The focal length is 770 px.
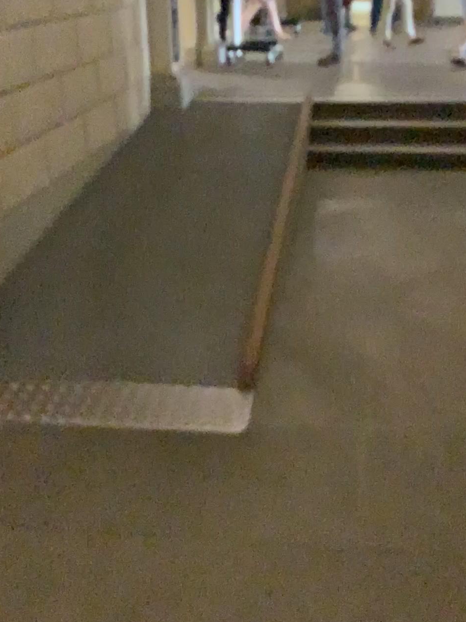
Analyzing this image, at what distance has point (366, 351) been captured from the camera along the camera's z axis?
3149mm

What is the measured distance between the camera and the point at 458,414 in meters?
2.72

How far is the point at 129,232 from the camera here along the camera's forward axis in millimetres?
4091

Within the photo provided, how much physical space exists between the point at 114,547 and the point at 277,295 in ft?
5.69

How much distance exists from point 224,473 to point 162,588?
1.64 ft

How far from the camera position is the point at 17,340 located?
3.19 meters

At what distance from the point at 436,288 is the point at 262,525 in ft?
6.21

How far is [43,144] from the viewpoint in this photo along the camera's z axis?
4.12m

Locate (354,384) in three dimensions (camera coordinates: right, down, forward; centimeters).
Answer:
(46, 28, 292)

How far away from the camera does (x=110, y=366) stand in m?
3.01

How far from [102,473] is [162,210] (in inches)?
85.3

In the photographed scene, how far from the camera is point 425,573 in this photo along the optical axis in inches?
80.1

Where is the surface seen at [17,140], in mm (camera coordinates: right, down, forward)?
(-1062, -843, 3802)

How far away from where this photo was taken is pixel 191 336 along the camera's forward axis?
3.18 m

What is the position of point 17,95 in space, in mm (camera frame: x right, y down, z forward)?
(-1052, -1051, 3751)

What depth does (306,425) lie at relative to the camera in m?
2.68
